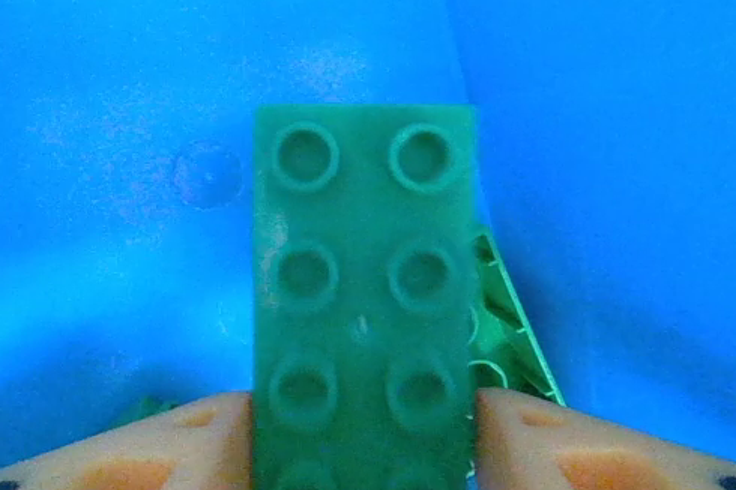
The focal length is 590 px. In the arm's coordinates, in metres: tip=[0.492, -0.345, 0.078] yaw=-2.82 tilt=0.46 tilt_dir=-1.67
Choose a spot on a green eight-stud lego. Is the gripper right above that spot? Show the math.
Green eight-stud lego: pixel (364, 290)
Where the gripper would land: (364, 422)
Error right in the picture ≈ -0.002 m
Error up in the picture ≈ 0.023 m
Picture right, in the arm's axes = (cos(yaw), sin(yaw)) = (cos(-2.82), sin(-2.82)) = (-0.949, -0.316)
Picture up, in the arm's axes = (-sin(yaw), cos(yaw)) = (0.316, -0.949)
Move = error right × picture right + error up × picture up = -0.002 × (-0.949, -0.316) + 0.023 × (0.316, -0.949) = (0.009, -0.021) m
New position = tip + move = (0.492, -0.345) + (0.009, -0.021) = (0.501, -0.366) m
Length of the move = √(0.009² + (-0.021)²) = 0.023 m
Lined up (within 0.02 m)? 0.023 ≥ 0.02, so no
